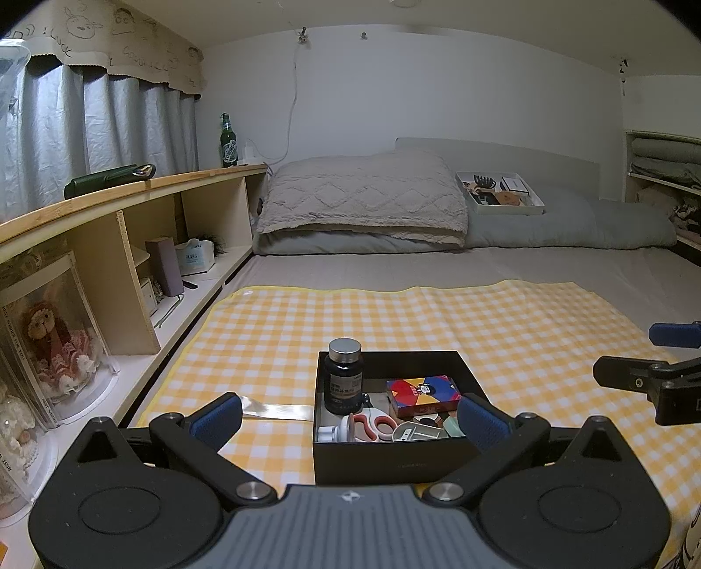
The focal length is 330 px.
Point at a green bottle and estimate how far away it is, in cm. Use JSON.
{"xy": [230, 155], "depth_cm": 123.6}
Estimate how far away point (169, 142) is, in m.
0.983
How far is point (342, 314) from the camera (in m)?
0.712
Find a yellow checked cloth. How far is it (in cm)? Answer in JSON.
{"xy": [531, 342], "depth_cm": 57.2}
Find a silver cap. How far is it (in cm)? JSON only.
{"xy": [344, 350], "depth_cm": 40.2}
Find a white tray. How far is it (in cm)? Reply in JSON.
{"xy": [465, 176], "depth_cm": 128.2}
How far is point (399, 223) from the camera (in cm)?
105.6
